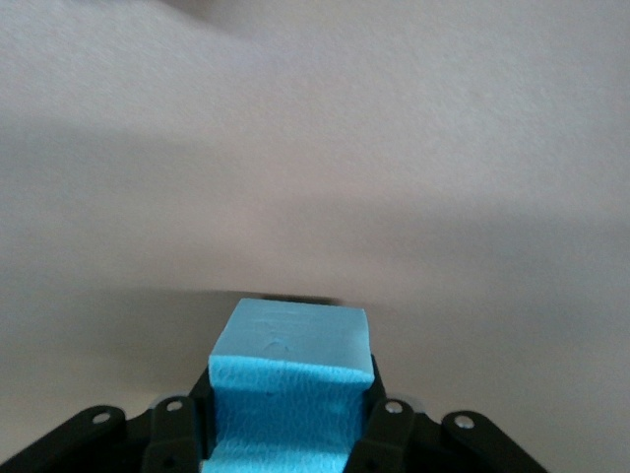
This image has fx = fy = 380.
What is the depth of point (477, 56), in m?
0.17
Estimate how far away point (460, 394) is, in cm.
21.8
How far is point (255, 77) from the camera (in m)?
0.17
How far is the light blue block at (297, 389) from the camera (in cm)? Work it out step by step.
True size ≈ 5.1 cm
Endpoints: (213, 385), (362, 393)
Apparent size = √((362 - 213)² + (393 - 385)²) = 149 px
Distance from the camera = focal length × true size / apparent size = 380 × 5.1 / 149 = 13.0 cm
